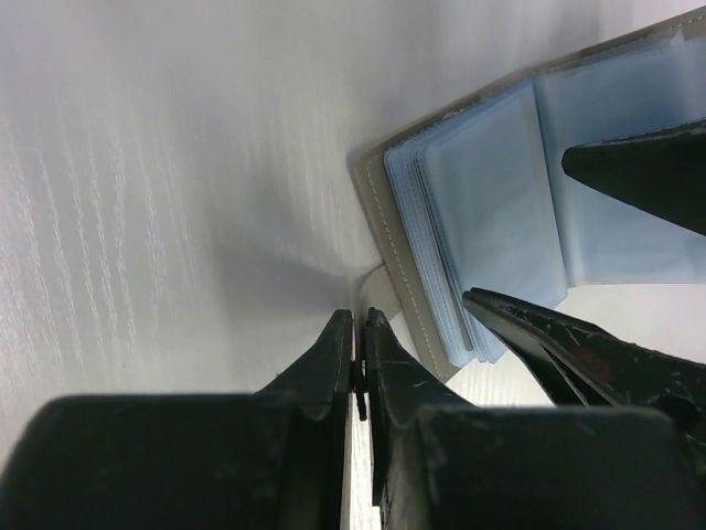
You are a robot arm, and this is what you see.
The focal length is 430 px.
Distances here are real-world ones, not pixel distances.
the spot at pixel (163,296)–the spot at pixel (278,253) distance = 3.7 cm.
the spot at pixel (490,35)–the spot at pixel (95,245) distance = 14.8 cm.
the spot at pixel (663,274)–the spot at pixel (654,115) distance = 6.6 cm.
the spot at pixel (663,274) range from camera = 17.6 cm.
less depth (the spot at pixel (278,253) vs the spot at pixel (1,197)) = The spot at pixel (1,197).
